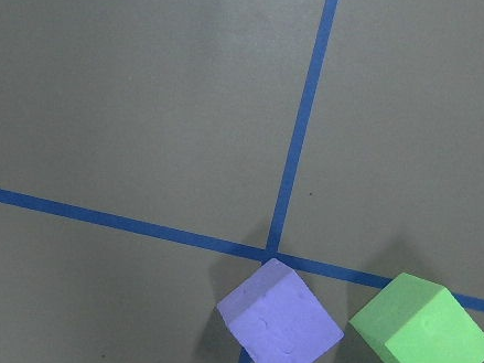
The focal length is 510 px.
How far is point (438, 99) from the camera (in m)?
0.42
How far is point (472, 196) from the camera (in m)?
0.42
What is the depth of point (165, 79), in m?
0.40
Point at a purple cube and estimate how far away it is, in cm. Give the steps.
Position in the image: (278, 320)
Edges: (245, 280), (312, 362)
Span in pixels = √((312 − 245)² + (362 − 280)²) = 106 px
True span ≈ 7.5 cm
Depth = focal length × true span / span in pixels = 510 × 7.5 / 106 = 36.1 cm
